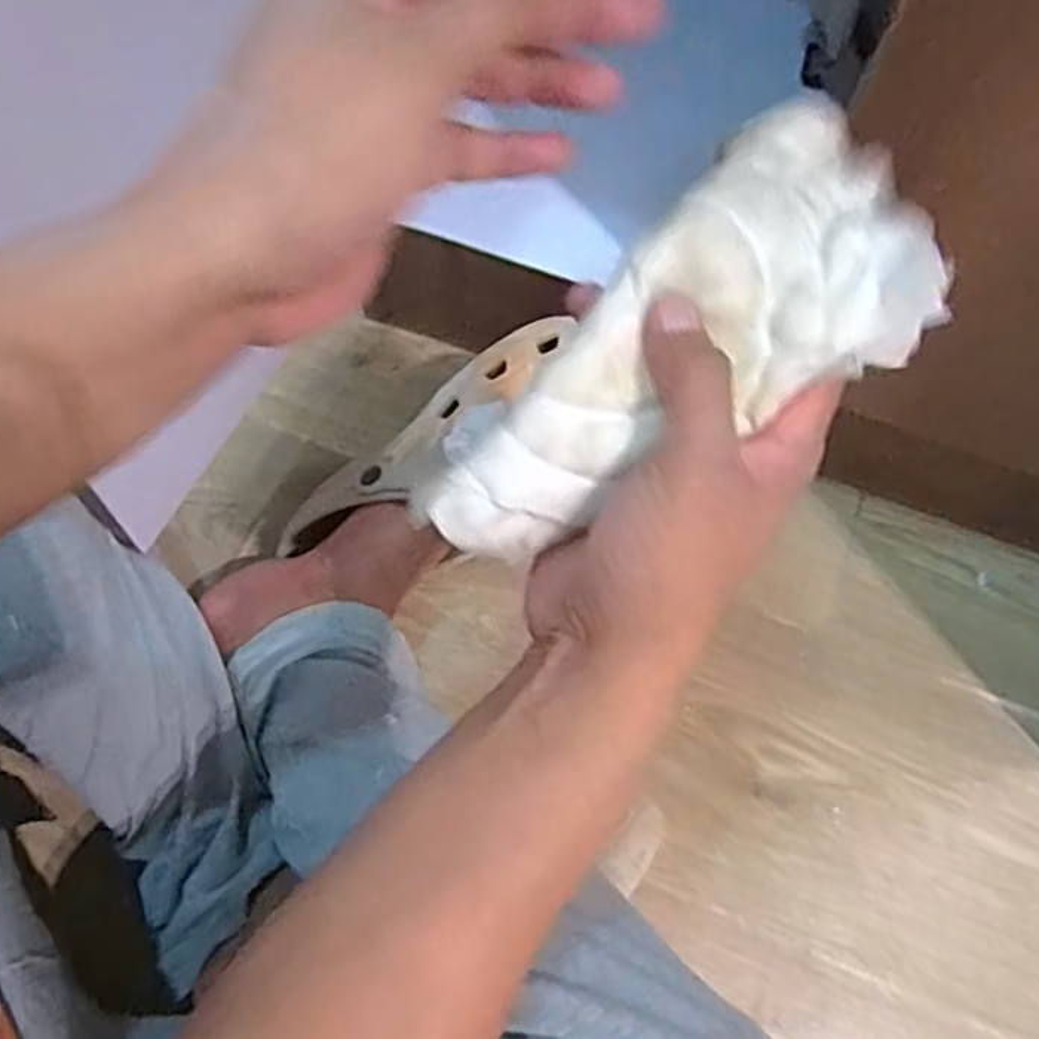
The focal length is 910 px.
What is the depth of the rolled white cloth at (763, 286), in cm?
30.3
